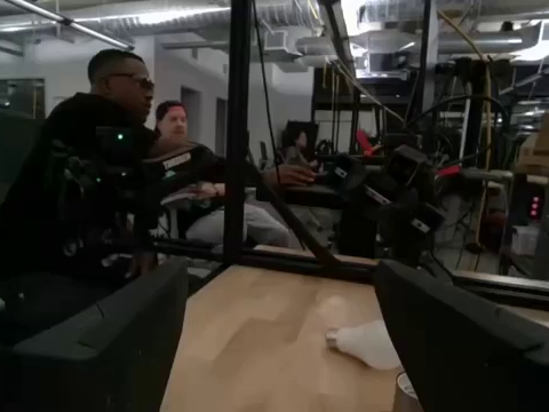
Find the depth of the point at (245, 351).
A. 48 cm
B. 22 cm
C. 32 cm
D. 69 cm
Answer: A
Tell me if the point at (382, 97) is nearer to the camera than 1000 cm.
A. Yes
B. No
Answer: A
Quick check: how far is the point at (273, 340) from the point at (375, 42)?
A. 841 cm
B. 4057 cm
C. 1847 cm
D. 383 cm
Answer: D
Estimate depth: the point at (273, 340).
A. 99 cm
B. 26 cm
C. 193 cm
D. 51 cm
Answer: D
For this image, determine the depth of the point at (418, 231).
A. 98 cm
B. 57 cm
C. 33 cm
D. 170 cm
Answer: B
